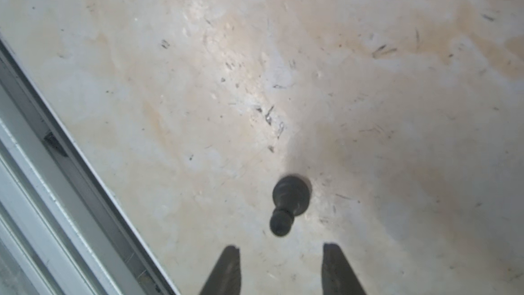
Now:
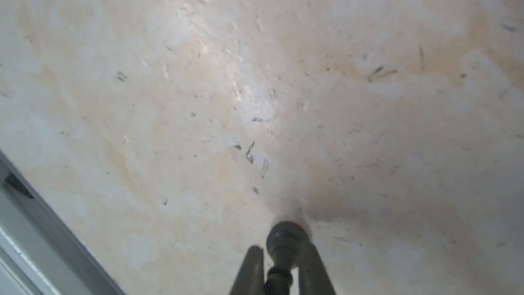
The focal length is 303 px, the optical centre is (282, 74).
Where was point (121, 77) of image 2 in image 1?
[164, 45]
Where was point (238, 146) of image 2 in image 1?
[259, 109]
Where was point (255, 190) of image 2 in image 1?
[271, 149]
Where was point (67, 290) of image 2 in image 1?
[91, 239]
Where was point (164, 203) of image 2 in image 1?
[190, 158]
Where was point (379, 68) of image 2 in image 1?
[383, 46]
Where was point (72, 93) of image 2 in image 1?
[120, 56]
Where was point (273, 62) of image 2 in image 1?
[294, 38]
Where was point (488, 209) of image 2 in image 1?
[468, 172]
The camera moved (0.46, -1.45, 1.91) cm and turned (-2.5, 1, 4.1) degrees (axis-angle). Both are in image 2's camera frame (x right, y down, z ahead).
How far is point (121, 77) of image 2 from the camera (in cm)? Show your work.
Same point in image 1: (164, 45)
Lens distortion: small
With the camera's turn undone = (164, 45) rotated by (2.5, -1, -4.1) degrees = (155, 40)
Disparity in y = 40 - 77 = -37 px
Pixels from centre = 40 - 74 = -34 px
Depth = (focal length · move down - pixels from centre · move ahead) / disparity = (303 · (-1.45) - (-34) · 1.91) / (-37) = (-439.35 - (-64.94)) / (-37) = -374.41 / (-37) = 10.1 cm
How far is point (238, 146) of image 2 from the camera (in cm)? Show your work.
Same point in image 1: (259, 109)
Lens distortion: small, but non-square pixels can throw off triangulation
Depth ≈ 10.4 cm
